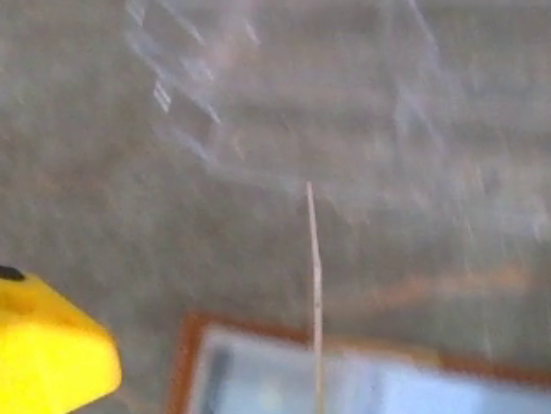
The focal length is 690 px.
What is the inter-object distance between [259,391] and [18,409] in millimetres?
78

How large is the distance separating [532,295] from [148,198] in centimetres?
16.4

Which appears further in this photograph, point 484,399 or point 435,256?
point 435,256

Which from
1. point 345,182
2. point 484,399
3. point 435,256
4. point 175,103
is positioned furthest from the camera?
point 175,103

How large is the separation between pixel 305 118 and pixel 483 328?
0.100 m

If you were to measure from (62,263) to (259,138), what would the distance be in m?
0.116

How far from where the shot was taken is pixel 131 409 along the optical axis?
270mm

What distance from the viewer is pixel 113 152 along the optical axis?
0.312 metres

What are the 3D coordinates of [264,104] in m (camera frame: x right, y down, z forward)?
(-0.004, -0.039, 0.264)

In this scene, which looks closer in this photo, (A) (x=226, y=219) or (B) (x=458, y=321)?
(B) (x=458, y=321)

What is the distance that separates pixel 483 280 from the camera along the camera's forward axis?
19.9 cm

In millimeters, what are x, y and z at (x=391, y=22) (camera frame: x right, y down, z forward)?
(41, -64, 238)

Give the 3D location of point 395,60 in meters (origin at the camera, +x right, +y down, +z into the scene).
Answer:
(0.041, -0.050, 0.234)

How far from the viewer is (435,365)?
0.658ft

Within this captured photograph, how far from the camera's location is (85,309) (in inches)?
11.79

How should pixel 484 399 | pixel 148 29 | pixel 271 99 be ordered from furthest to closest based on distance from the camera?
pixel 148 29
pixel 271 99
pixel 484 399

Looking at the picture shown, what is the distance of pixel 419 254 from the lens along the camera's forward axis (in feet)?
0.698

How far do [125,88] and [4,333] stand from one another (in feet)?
0.551

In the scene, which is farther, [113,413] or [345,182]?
[113,413]

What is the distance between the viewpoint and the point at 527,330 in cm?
18.8

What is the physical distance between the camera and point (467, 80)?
0.216 meters

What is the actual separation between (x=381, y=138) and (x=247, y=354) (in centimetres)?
8.6

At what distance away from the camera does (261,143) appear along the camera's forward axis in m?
0.262
